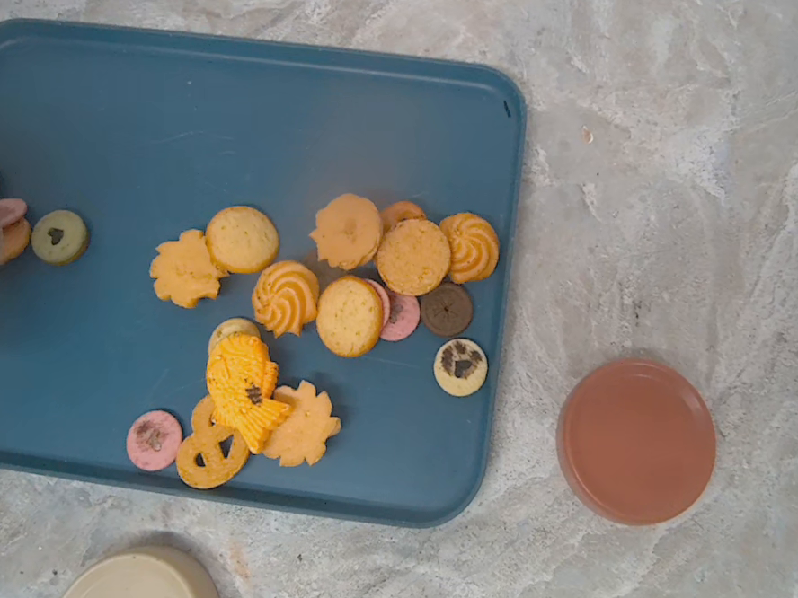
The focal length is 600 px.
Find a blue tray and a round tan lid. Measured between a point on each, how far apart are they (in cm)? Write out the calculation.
Blue tray: at (136, 127), depth ≈ 39.9 cm
Round tan lid: at (633, 422), depth ≈ 32.6 cm
Offset across the image ≈ 35.2 cm
Depth offset = 39.9 − 32.6 = 7.3 cm
Distance = √(offset across the image² + depth offset²) = √(35.2² + 7.3²) = 35.9 cm
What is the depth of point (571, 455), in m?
0.32
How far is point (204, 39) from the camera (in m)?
0.41
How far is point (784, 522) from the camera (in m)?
0.33
